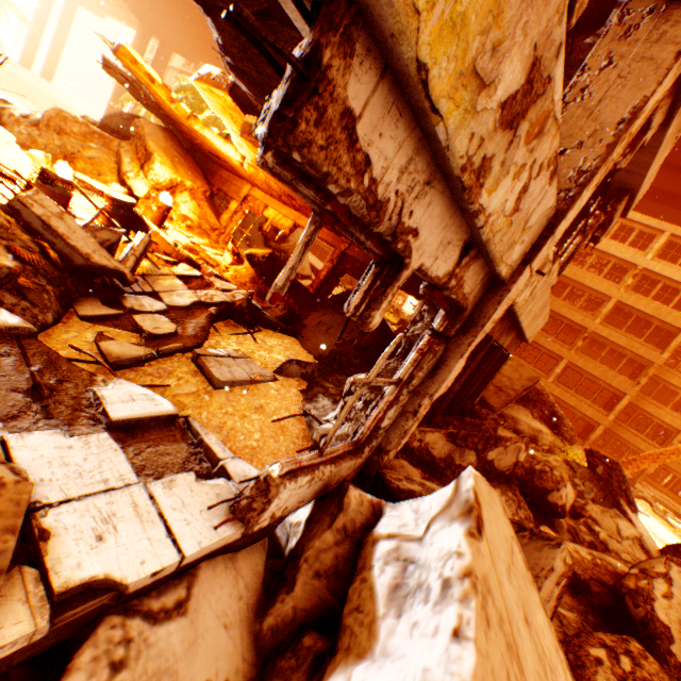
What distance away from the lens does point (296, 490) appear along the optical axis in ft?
8.01

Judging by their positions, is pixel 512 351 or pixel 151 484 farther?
pixel 512 351

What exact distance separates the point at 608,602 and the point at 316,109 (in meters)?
5.91

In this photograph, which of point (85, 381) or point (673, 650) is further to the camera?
point (673, 650)

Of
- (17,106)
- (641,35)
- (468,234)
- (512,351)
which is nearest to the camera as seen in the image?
(468,234)

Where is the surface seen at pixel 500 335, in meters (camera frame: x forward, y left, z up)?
(5.03, -2.36, 0.07)

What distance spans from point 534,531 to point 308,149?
3.39 meters

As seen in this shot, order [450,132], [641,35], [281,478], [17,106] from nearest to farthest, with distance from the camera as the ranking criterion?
[450,132] < [281,478] < [641,35] < [17,106]

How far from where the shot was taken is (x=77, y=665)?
1425 millimetres

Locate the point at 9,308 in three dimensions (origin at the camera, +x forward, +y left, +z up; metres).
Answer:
(3.51, 3.42, 0.33)

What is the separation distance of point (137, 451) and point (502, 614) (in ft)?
7.97

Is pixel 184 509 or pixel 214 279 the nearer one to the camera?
pixel 184 509

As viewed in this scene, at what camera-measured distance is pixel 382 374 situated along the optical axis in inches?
134

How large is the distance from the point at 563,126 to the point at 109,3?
75.4 meters

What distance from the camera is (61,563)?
5.04 feet

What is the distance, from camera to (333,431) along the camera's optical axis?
8.61ft

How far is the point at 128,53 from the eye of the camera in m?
8.39

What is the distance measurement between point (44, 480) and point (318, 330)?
18.0 feet

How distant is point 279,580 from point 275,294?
87.3 inches

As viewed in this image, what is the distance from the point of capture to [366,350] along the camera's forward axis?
21.7 ft

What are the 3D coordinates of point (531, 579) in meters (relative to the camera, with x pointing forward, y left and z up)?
(2.28, -1.28, -1.60)

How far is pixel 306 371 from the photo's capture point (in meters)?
5.45

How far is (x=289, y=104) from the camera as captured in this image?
87cm
